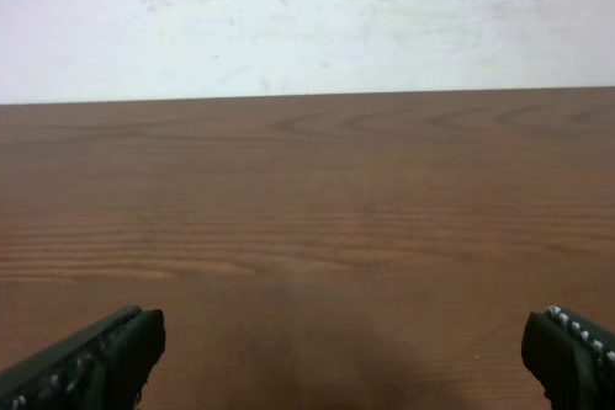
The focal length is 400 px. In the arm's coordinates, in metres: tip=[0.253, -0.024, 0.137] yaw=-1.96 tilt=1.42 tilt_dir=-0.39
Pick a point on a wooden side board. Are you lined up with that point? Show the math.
Wooden side board: pixel (348, 232)
Where the gripper would land, going straight down: below the picture
Offset right in the picture ≈ 0.002 m
Offset up in the picture ≈ 0.207 m
Picture right, in the arm's axes = (cos(yaw), sin(yaw)) = (cos(-1.96), sin(-1.96)) = (-0.379, -0.925)
Picture up, in the arm's axes = (-sin(yaw), cos(yaw)) = (0.925, -0.379)
Move = offset right · picture right + offset up · picture up = 0.002 · (-0.379, -0.925) + 0.207 · (0.925, -0.379) = (0.191, -0.080) m
Target = tip + move = (0.253, -0.024) + (0.191, -0.080) = (0.444, -0.104) m
Distance to move = √(0.191² + (-0.080)²) = 0.207 m
Lined up (within 0.02 m)? 0.207 ≥ 0.02, so no
